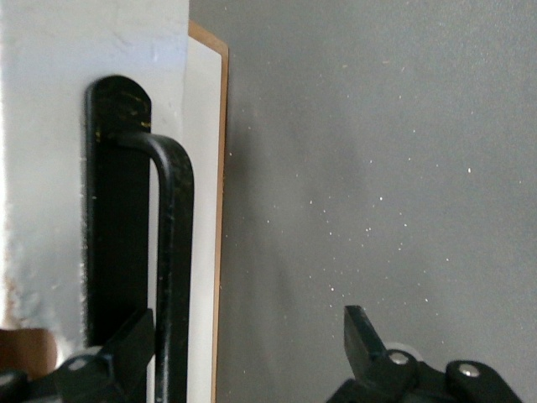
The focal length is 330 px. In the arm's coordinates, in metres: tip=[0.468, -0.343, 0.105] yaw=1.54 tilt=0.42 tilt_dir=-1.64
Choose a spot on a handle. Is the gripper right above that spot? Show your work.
Handle: at (171, 269)
Going straight down, the gripper lands at: (316, 269)
Gap right in the picture ≈ -0.010 m
Gap up in the picture ≈ 0.041 m
Picture right, in the arm's axes = (cos(yaw), sin(yaw)) = (cos(1.54), sin(1.54)) = (0.031, 1.000)
Picture up, in the arm's axes = (-sin(yaw), cos(yaw)) = (-1.000, 0.031)
Move = gap right * picture right + gap up * picture up = -0.010 * (0.031, 1.000) + 0.041 * (-1.000, 0.031) = (-0.041, -0.009) m
Target = tip + move = (0.468, -0.343) + (-0.041, -0.009) = (0.427, -0.352) m
Length of the move = sqrt((-0.041)^2 + (-0.009)^2) = 0.042 m
Lined up (within 0.02 m)? 0.042 >= 0.02, so no
